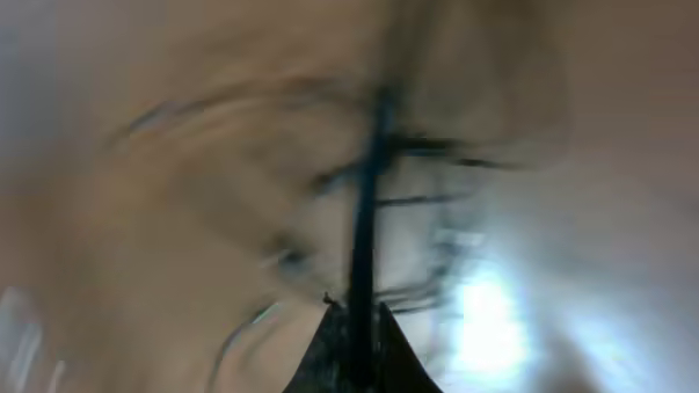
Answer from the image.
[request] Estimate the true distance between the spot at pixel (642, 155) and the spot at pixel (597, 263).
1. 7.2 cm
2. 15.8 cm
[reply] 1
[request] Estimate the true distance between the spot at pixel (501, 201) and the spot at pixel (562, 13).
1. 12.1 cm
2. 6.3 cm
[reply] 1
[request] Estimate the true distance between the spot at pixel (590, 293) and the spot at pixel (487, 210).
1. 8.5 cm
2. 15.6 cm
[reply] 1
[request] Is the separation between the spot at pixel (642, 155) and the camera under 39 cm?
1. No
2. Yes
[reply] 2
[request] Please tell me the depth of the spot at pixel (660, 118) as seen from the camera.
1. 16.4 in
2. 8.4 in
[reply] 2
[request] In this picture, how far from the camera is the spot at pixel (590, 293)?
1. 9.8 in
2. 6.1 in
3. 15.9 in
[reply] 1
